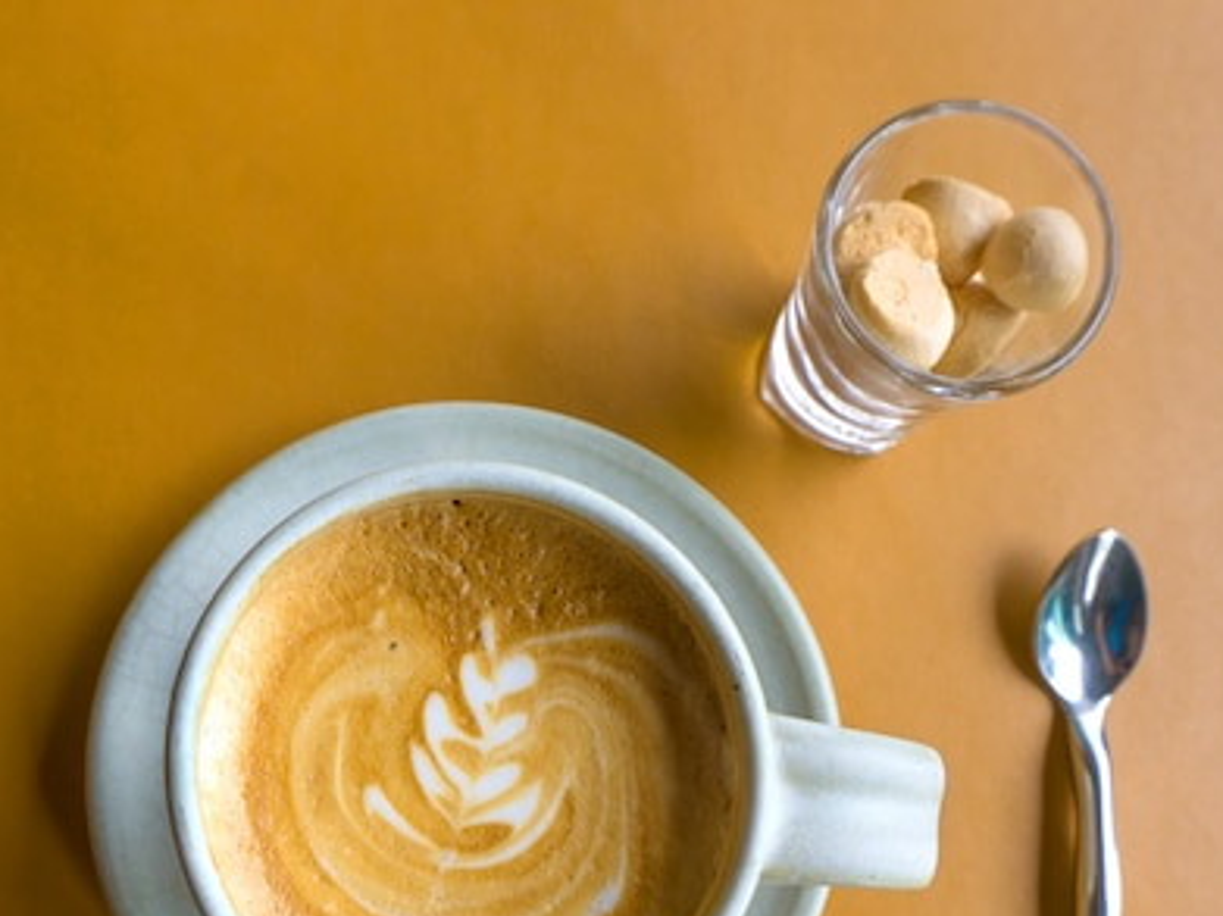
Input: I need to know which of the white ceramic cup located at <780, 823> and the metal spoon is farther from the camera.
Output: metal spoon
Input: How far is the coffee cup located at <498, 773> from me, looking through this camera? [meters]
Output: 0.354
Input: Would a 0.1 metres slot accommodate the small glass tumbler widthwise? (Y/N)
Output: Y.
